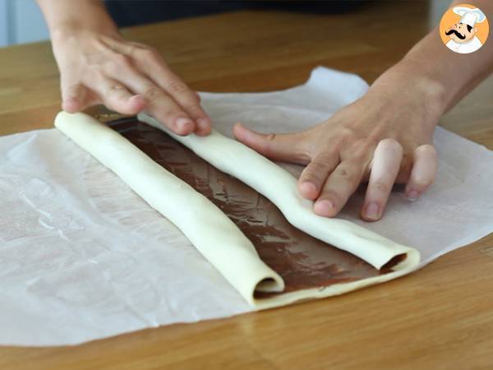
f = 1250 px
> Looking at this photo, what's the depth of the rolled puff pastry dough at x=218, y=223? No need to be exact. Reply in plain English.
Roughly 1.04m from the viewpoint.
